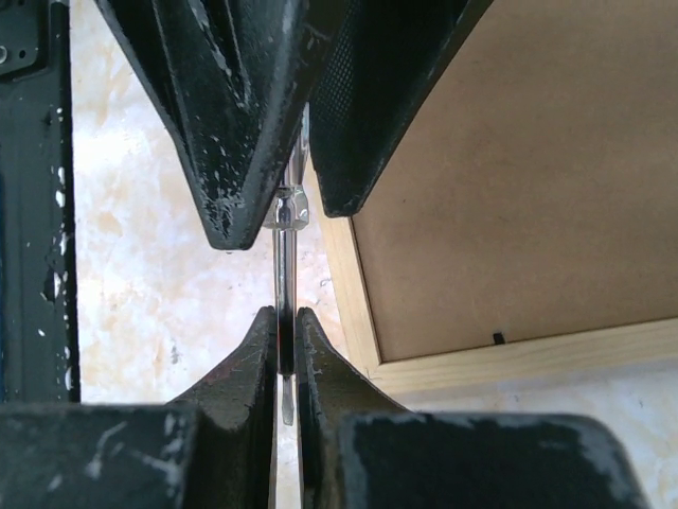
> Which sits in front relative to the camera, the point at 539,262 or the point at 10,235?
point at 539,262
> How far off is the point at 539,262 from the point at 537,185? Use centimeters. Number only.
3.7
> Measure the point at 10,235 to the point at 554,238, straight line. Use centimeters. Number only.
35.4
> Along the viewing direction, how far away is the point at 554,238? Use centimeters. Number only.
22.1
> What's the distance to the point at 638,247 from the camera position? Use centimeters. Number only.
21.3
